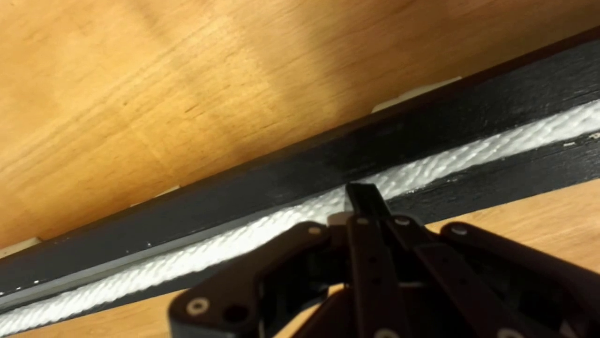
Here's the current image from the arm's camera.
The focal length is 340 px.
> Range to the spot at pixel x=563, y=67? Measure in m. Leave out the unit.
0.140
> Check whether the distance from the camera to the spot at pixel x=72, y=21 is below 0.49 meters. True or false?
true
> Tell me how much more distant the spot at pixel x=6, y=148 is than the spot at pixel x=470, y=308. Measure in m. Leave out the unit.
0.198
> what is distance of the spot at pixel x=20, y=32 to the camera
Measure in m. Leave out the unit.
0.225
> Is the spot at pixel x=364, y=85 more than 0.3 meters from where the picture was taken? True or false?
false
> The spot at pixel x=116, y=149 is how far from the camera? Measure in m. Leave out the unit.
0.260
